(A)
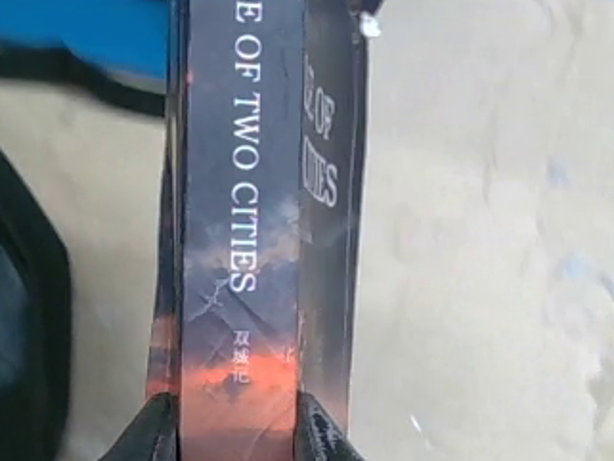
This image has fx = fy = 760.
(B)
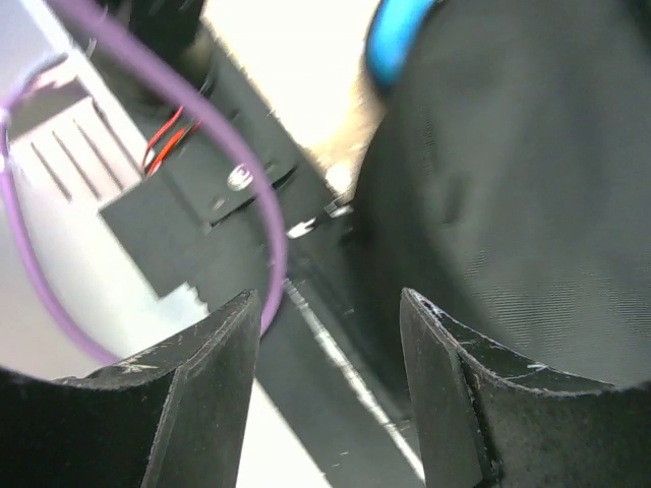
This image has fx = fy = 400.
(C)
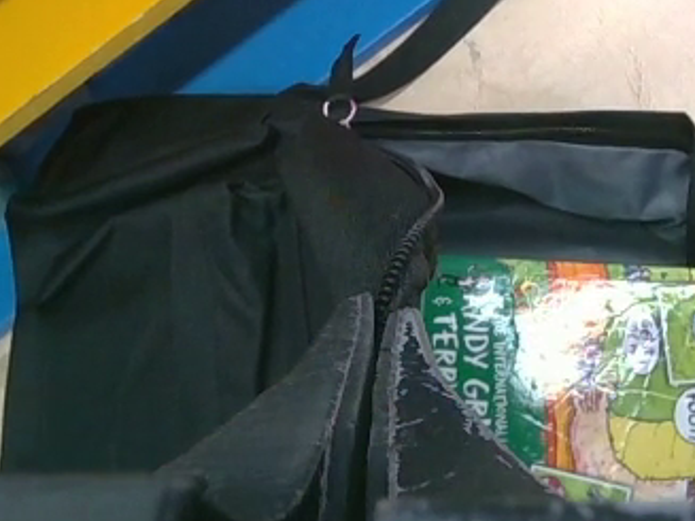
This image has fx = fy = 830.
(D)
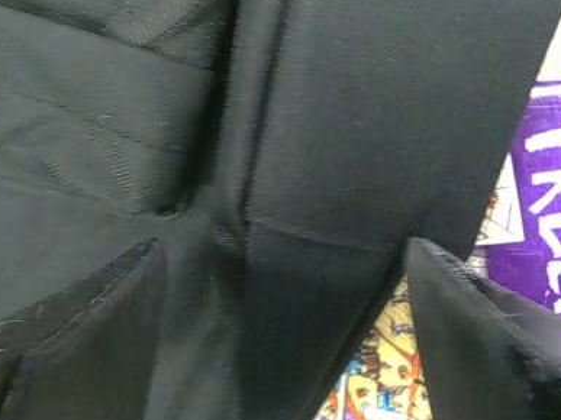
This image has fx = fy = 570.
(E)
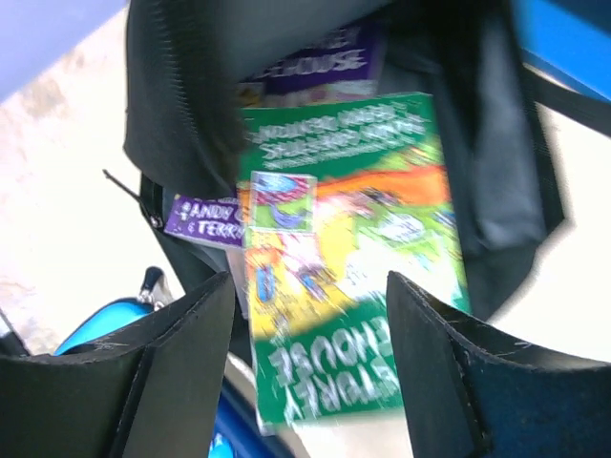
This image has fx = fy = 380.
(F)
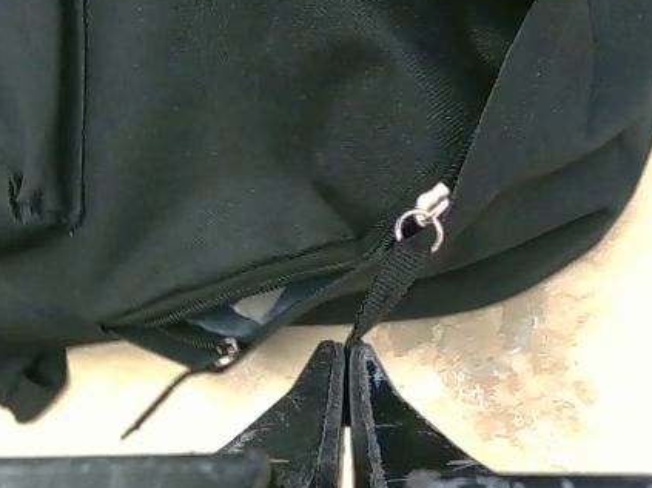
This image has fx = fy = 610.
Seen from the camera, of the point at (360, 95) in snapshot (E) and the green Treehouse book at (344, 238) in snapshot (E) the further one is the point at (360, 95) in snapshot (E).
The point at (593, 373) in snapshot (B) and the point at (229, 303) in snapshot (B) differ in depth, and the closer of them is the point at (229, 303) in snapshot (B).
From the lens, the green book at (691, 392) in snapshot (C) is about 12 inches away.
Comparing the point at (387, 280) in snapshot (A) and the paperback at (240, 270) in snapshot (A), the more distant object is the point at (387, 280) in snapshot (A).
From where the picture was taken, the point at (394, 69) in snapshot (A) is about 22 inches away.
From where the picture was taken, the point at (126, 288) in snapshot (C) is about 16 inches away.
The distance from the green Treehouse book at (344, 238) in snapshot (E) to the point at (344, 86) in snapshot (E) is 5 inches.
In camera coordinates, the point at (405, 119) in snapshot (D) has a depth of 5 inches.
